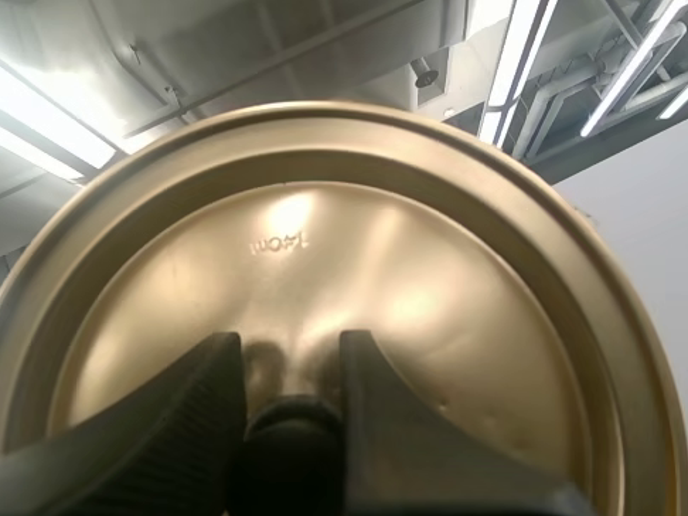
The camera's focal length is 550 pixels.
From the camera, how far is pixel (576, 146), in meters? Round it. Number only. 4.1
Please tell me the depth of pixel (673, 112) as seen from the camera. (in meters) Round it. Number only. 3.9
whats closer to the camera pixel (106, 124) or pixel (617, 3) pixel (106, 124)
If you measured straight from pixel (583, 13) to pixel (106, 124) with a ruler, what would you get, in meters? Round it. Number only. 2.6
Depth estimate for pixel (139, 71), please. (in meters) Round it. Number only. 1.9
